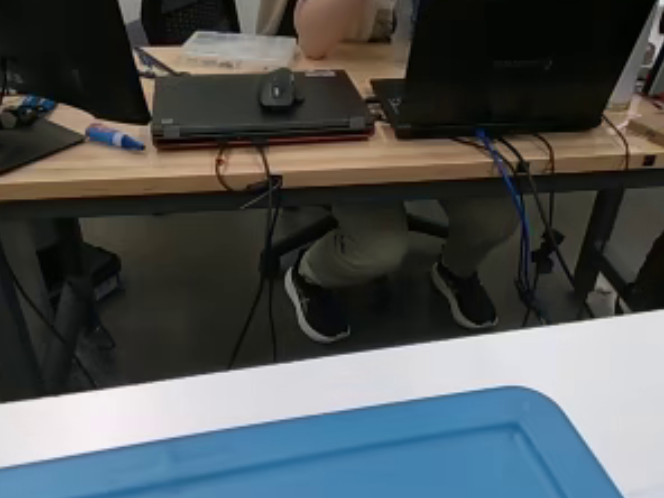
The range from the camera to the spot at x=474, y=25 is 96.8 centimetres.
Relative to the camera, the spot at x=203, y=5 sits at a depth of 210.1 centimetres.
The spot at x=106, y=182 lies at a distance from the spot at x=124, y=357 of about 81.2 centimetres.
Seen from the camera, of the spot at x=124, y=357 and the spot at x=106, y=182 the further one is the spot at x=124, y=357.
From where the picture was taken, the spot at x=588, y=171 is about 109.1 centimetres away.
